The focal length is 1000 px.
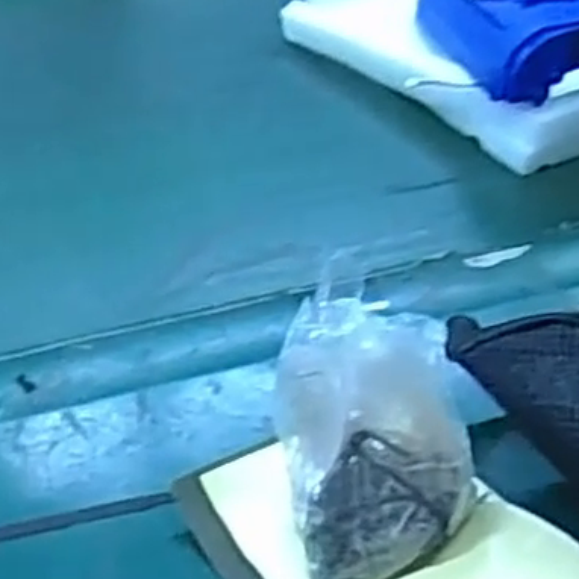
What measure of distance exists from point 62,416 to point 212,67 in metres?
0.420

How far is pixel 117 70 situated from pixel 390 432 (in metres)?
0.524

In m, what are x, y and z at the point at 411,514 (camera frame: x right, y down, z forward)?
(0.052, 0.098, 0.436)

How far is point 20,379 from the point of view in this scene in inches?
21.31

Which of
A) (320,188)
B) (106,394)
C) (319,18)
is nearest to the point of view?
(106,394)

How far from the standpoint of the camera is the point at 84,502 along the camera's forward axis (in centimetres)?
48.2

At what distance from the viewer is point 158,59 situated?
2.845ft

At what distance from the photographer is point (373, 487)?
0.433 m

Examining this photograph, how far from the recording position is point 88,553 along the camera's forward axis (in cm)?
45.7

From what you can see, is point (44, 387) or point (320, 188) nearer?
point (44, 387)

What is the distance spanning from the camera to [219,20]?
0.906 meters

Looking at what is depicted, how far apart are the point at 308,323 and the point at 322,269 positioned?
0.191 meters

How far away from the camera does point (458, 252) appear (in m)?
0.636

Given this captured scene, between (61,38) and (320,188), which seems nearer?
(320,188)

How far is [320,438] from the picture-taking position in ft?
1.439

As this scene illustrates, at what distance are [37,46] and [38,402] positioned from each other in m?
0.455

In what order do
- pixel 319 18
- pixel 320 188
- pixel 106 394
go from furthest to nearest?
pixel 319 18, pixel 320 188, pixel 106 394

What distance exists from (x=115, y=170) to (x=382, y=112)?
20.9 cm

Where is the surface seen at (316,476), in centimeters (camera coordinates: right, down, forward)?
(1.1, 8.2, 43.8)

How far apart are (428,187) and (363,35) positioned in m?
0.148

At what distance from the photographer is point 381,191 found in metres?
0.741

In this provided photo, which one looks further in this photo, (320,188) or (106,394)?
(320,188)

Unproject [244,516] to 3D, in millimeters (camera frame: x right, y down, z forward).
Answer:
(-23, 118, 514)
